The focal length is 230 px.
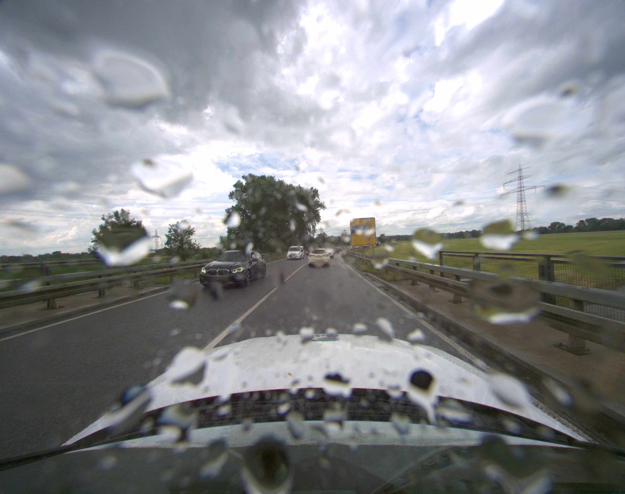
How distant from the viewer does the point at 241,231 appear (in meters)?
75.2

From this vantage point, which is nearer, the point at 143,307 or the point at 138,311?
the point at 138,311

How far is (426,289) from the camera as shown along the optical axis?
7.25 metres

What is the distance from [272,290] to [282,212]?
2543 inches

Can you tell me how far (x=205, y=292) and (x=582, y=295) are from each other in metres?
9.06

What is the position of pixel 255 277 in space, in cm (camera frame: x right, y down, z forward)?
(-267, 138, 1022)

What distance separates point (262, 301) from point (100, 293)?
5227mm

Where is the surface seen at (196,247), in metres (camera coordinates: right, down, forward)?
(-22.90, 0.28, 44.54)

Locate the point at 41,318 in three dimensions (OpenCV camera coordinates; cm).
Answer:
(-596, 156, 505)

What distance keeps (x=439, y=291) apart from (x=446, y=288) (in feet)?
4.97

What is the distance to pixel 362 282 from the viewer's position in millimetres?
10172

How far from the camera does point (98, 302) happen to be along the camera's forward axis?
654 cm

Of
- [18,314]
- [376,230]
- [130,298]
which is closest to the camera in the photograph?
[18,314]

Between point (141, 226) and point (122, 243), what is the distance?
431cm

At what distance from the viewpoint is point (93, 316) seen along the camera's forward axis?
213 inches

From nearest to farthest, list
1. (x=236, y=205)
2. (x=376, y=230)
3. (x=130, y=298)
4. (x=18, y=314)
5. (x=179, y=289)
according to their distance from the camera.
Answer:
(x=18, y=314)
(x=130, y=298)
(x=179, y=289)
(x=376, y=230)
(x=236, y=205)

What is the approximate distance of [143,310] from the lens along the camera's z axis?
18.8 feet

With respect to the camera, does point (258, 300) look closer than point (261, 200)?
Yes

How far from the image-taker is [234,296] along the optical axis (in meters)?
7.50

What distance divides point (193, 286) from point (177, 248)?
38566 mm

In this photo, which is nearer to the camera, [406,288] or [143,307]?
[143,307]

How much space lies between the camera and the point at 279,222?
71.7 m

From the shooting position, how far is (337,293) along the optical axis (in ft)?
25.5
